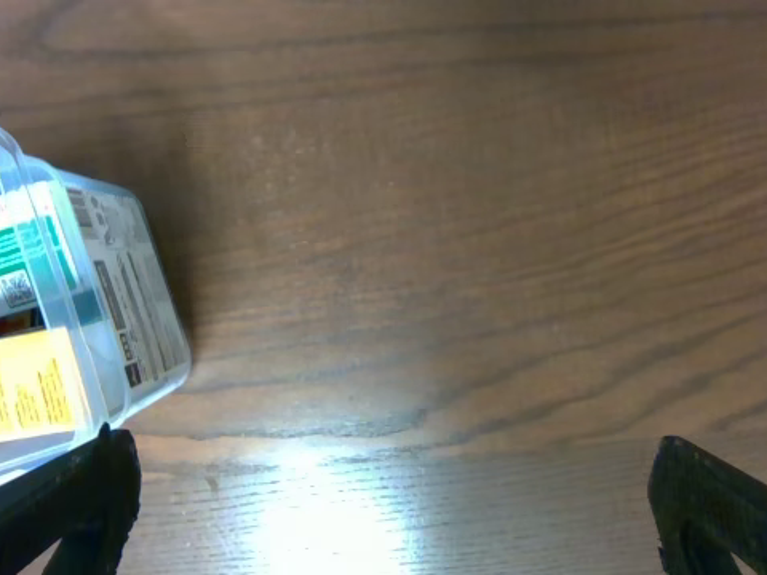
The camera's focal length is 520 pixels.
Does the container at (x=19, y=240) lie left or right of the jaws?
The container at (x=19, y=240)? left.

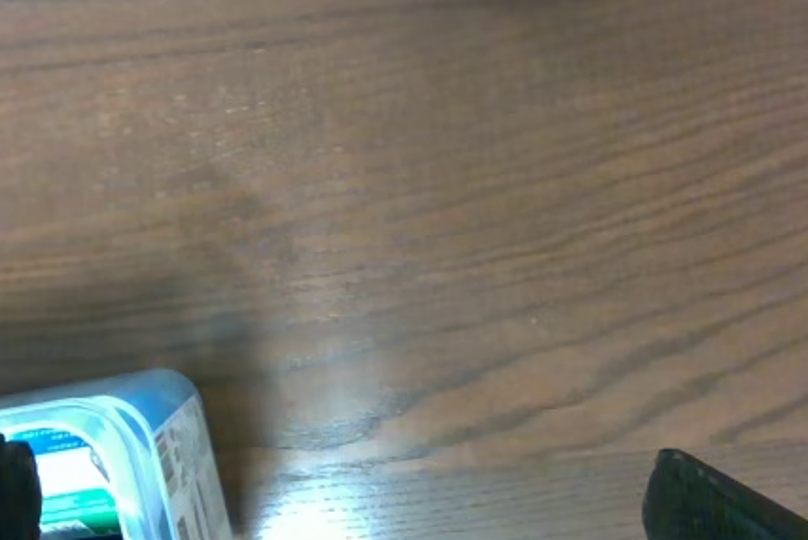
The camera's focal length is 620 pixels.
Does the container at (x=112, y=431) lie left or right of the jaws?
The container at (x=112, y=431)? left.

